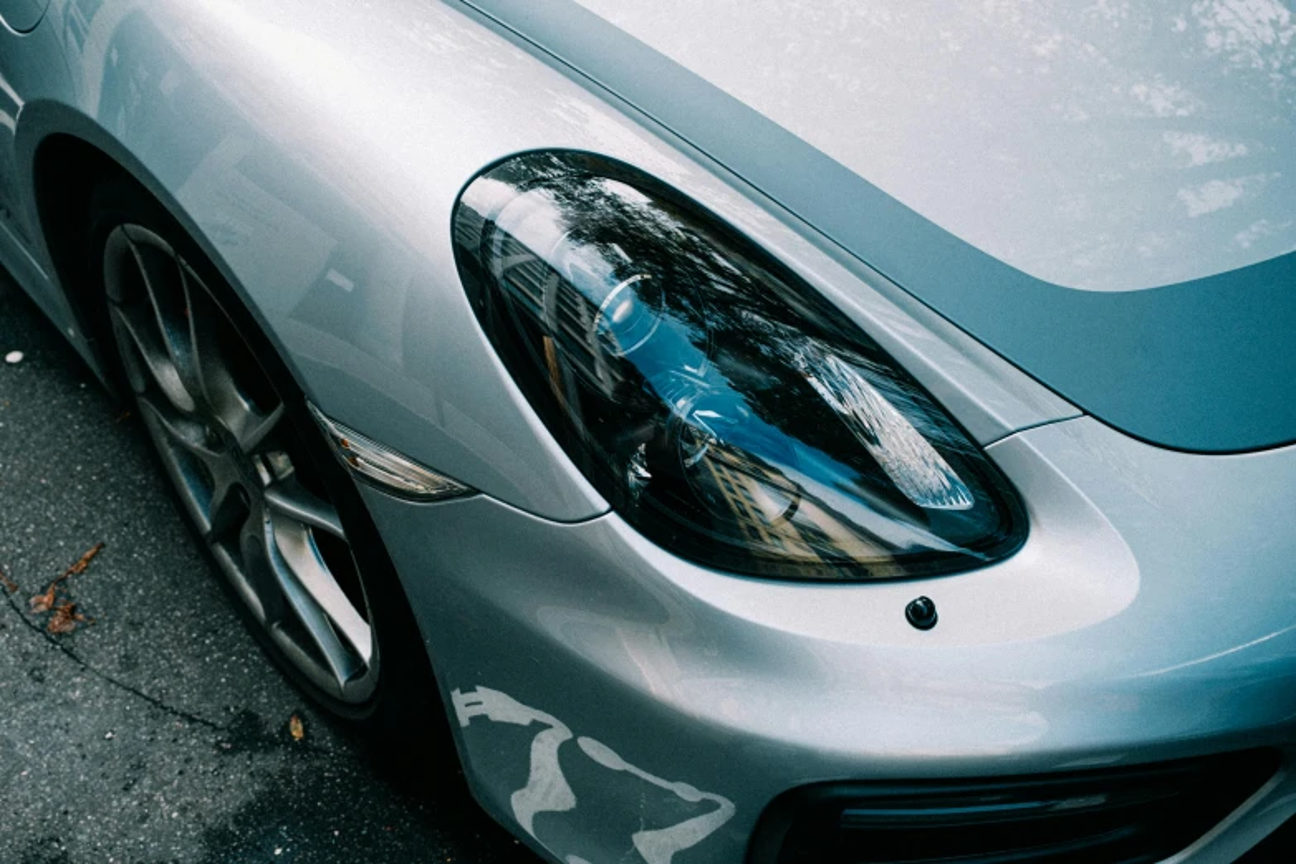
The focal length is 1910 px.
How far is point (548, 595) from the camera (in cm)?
149.3
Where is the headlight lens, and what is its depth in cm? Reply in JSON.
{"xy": [719, 386], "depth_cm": 148.7}
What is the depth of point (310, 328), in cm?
155.6
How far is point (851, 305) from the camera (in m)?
1.51
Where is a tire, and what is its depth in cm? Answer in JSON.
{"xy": [272, 464], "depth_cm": 183.7}
